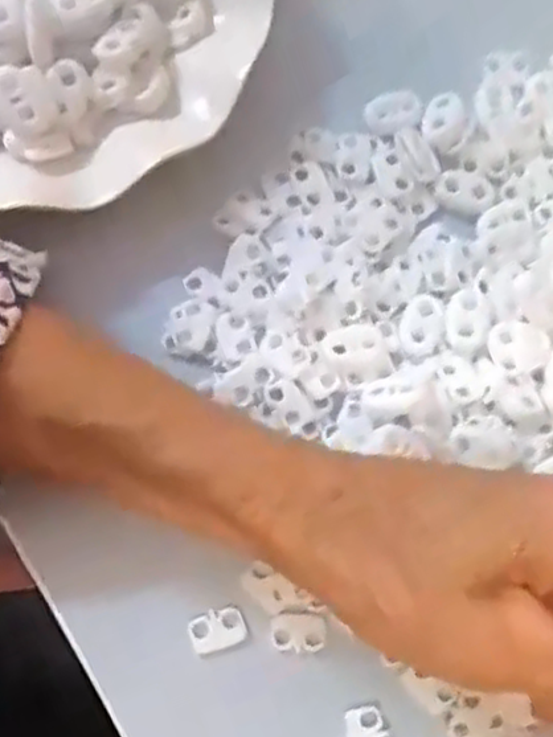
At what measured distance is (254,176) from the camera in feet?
1.122

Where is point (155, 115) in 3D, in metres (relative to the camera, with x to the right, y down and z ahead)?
(-0.042, -0.086, 0.333)

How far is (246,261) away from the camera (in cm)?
33.1

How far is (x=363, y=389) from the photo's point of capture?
1.026 feet

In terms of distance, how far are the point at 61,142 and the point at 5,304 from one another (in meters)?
0.081

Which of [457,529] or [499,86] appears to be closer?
[457,529]

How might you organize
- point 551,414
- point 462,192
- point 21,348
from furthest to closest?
point 462,192
point 551,414
point 21,348

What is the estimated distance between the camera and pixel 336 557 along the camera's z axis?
0.233m

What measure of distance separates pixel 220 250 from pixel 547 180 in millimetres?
125

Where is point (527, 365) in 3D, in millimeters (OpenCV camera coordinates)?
(86, 0, 315)

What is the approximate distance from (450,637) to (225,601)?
0.097 meters

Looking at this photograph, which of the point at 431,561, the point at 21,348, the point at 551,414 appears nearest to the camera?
the point at 431,561

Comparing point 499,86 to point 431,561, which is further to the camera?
point 499,86

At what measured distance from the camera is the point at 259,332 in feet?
1.055

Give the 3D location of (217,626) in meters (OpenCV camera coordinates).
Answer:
(-0.019, 0.084, 0.287)

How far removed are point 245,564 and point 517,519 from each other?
11.0 cm

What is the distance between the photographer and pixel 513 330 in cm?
31.9

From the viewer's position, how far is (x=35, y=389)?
0.259 meters

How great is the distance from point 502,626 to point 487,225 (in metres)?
0.171

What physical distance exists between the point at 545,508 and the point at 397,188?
0.164 m

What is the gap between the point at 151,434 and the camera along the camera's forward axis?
9.94 inches

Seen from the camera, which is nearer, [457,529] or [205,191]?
[457,529]

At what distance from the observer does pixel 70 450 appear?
26.1cm
